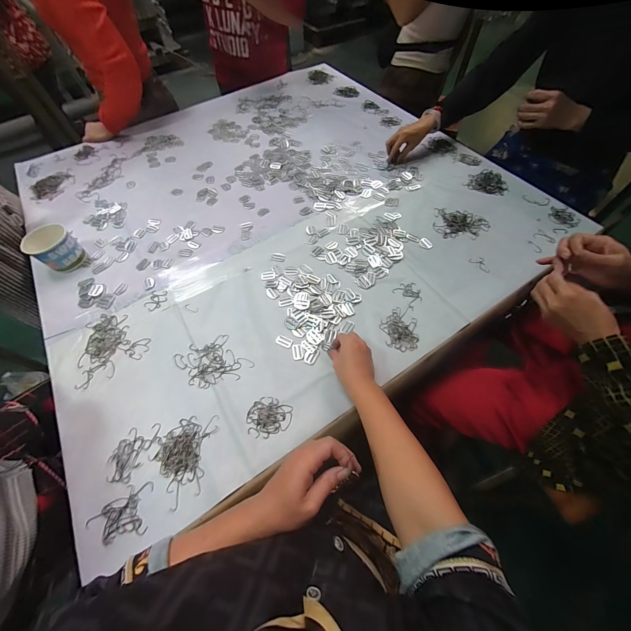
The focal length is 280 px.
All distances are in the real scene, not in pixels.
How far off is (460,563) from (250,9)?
1.571 m

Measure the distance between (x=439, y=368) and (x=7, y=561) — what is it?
0.806 metres

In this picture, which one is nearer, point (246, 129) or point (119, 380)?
point (119, 380)

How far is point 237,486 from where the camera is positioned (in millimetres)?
439

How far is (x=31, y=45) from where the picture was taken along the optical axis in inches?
59.34

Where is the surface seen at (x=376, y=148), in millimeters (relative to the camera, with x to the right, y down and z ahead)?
(196, -538, 894)

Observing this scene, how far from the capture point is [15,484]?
0.512 m

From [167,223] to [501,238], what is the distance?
862mm

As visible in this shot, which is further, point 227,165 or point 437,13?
point 437,13

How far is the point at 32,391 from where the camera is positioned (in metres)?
0.696

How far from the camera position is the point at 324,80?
3.805 ft

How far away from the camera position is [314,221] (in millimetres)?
735

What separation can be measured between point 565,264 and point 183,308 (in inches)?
28.69

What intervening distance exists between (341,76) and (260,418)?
1397 mm

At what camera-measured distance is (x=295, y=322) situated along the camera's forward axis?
0.582 meters

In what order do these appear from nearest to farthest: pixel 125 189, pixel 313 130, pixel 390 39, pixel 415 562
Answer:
1. pixel 415 562
2. pixel 125 189
3. pixel 313 130
4. pixel 390 39

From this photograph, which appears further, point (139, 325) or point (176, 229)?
point (176, 229)

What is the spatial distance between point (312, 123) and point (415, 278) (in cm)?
74.0

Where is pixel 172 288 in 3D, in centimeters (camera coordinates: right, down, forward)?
(-32.8, -6.2, 64.0)

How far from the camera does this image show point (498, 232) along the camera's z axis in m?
0.684

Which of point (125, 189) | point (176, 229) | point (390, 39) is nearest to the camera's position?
point (176, 229)

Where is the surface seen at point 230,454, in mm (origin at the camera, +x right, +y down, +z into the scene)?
(-141, 229, 463)

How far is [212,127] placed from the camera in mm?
1005
